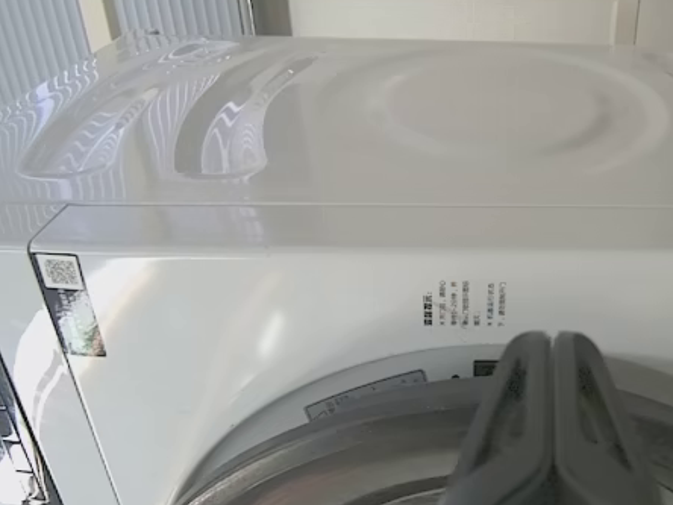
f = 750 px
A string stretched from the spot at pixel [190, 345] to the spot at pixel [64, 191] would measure 11 centimeters.
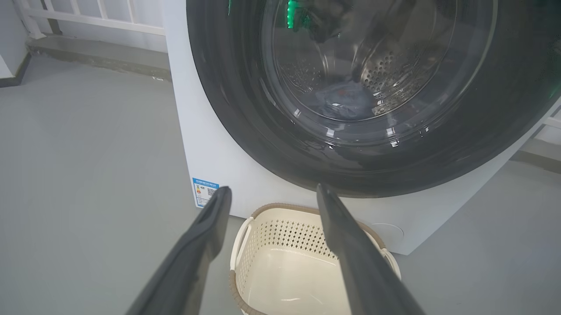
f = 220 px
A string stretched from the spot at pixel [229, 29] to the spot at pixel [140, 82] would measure 112 centimeters.
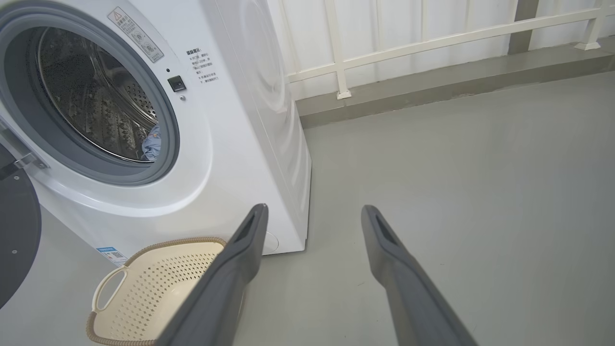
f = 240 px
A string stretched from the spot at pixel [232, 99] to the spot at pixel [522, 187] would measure 71 centimeters.
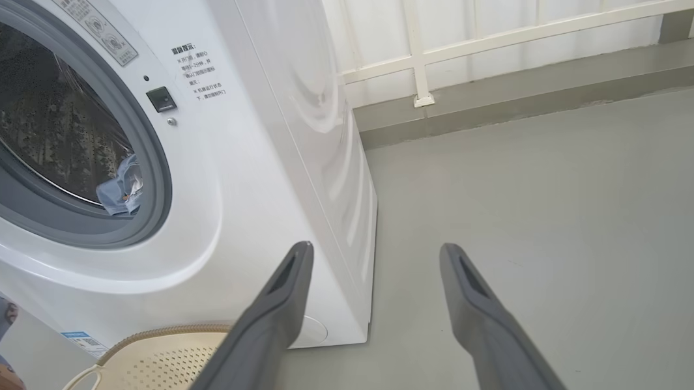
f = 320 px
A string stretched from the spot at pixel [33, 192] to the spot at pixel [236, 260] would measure 32 centimeters.
